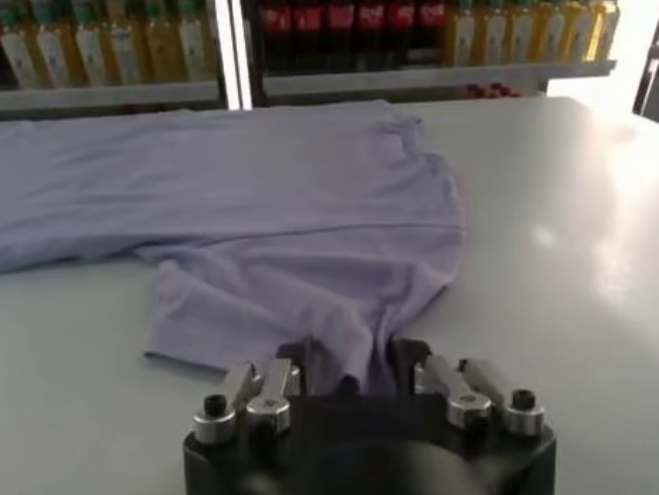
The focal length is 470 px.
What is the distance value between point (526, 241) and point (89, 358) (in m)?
0.28

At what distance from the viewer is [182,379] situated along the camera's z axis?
22.3cm

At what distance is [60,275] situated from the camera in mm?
302

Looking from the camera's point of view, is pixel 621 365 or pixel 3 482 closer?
pixel 3 482

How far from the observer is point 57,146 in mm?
508

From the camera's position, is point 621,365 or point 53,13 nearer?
point 621,365

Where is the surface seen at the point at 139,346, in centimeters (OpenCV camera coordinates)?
(-9.7, 5.1, 24.3)

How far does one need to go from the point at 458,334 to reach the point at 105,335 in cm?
18.8

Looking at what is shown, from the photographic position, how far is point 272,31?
1.05 m

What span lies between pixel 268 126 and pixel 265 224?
24.4cm

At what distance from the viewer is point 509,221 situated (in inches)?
13.74

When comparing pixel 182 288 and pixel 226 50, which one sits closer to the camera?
pixel 182 288

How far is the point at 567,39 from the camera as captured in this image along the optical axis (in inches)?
44.46

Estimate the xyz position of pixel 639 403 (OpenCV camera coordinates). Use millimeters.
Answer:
(140, 70, 205)

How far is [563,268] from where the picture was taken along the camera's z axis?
0.971 feet

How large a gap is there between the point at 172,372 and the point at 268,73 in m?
0.97

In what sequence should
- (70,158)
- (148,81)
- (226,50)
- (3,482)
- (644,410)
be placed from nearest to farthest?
(3,482), (644,410), (70,158), (226,50), (148,81)

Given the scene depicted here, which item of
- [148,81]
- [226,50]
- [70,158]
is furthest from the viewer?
[148,81]

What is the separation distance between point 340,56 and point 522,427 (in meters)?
1.08

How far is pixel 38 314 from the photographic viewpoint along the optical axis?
0.27 meters

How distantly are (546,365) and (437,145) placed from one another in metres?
0.31

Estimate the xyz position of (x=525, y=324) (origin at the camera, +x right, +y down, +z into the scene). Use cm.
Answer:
(10.7, 4.2, 25.2)

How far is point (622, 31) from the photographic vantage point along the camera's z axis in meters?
1.15
